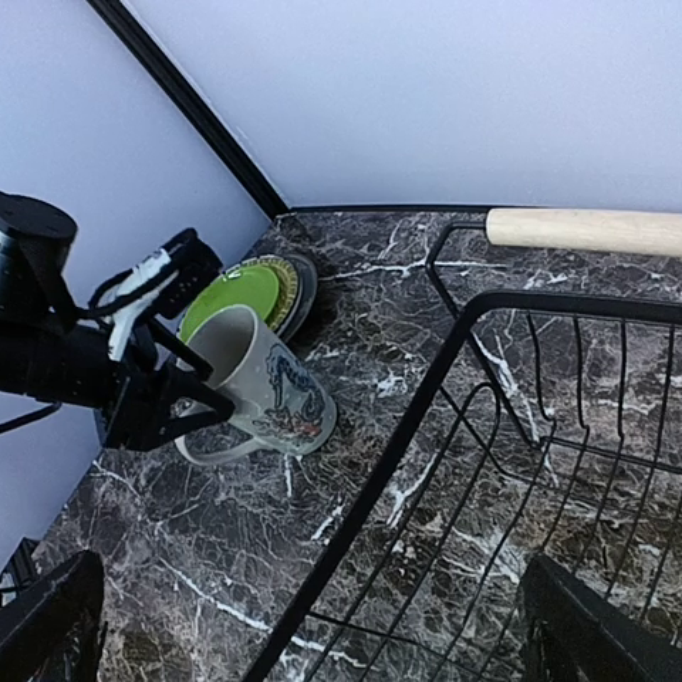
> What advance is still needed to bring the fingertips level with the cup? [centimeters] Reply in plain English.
Around 28.4 cm to go.
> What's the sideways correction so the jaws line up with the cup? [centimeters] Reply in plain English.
My estimate is 2.3 cm left.
